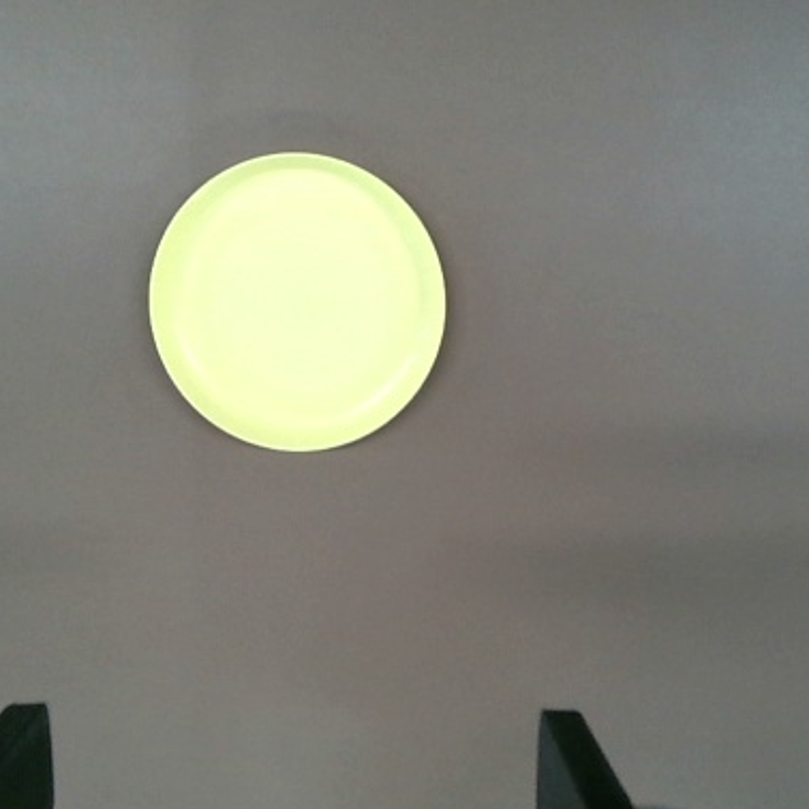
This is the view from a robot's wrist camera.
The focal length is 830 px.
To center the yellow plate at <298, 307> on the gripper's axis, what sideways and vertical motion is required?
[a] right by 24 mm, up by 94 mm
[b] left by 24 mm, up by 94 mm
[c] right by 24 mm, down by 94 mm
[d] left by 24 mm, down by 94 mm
[b]
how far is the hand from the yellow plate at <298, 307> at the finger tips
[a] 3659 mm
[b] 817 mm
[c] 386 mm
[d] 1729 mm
[c]
